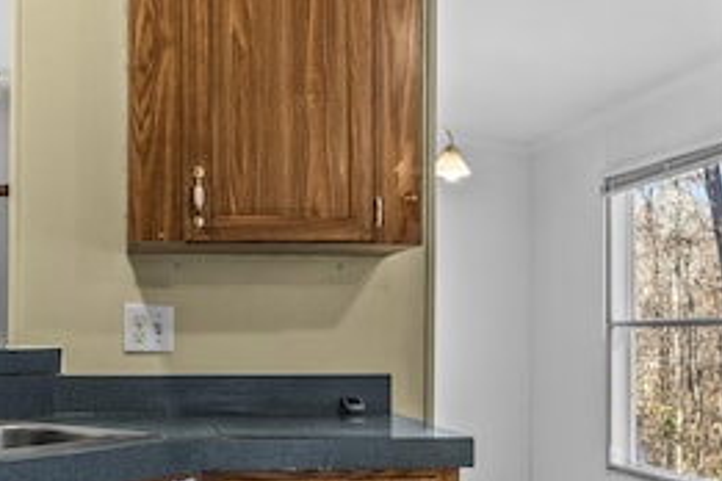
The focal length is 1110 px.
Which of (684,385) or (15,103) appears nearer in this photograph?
(15,103)

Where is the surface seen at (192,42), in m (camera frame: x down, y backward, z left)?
(-0.42, -2.41, 0.37)

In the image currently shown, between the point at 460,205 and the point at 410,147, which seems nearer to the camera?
the point at 410,147

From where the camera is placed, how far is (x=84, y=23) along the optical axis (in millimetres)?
2576

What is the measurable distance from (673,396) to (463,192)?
6.53ft

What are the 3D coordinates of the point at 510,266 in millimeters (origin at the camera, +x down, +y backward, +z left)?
(172, -6970, -891)

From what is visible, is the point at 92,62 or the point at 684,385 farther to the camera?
the point at 684,385

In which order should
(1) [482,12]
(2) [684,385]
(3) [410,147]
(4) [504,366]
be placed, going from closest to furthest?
(3) [410,147], (1) [482,12], (2) [684,385], (4) [504,366]

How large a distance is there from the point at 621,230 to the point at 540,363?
113cm

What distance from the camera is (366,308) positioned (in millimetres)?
2733

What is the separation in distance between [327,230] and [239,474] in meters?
0.66

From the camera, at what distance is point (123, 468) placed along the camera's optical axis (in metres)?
1.79

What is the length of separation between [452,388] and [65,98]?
181 inches

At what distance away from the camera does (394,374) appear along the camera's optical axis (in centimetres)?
273

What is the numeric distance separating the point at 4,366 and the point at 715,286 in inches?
145

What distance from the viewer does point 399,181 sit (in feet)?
8.15

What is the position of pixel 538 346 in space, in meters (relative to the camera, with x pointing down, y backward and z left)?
(0.65, -6.88, -1.05)

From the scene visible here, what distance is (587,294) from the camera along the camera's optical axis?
20.6 feet

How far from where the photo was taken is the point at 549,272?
674 cm

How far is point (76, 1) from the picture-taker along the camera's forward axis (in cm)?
258

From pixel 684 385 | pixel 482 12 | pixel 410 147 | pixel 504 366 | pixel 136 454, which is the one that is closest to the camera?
pixel 136 454

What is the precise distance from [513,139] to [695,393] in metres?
2.12

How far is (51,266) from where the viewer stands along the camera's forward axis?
2.52m
